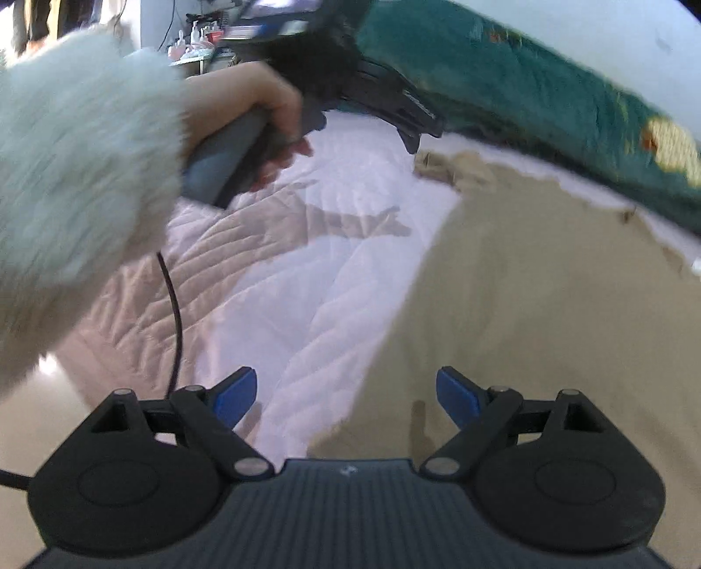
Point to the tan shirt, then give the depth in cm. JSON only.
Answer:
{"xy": [548, 307], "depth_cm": 23.5}

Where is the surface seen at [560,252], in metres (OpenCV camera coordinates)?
(0.236, -0.040, 0.304)

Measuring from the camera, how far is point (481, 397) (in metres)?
0.091

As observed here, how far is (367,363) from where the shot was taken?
0.619ft

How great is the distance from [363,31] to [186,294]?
677 millimetres

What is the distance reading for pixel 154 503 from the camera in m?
0.039

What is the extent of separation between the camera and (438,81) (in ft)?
1.830

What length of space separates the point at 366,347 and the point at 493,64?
0.679m

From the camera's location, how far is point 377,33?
54.3 cm

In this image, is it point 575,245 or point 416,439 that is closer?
point 416,439

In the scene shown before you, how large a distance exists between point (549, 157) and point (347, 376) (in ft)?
2.556

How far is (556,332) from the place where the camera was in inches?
8.43

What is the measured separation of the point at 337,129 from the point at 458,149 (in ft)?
0.786

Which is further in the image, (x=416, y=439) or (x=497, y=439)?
(x=416, y=439)

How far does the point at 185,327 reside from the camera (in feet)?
0.647

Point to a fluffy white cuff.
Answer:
(79, 175)

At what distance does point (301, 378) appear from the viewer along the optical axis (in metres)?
0.177

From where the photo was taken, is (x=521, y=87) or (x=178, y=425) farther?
(x=521, y=87)

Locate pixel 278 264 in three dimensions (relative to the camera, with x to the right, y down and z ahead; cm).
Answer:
(-5.4, -1.9, 24.8)
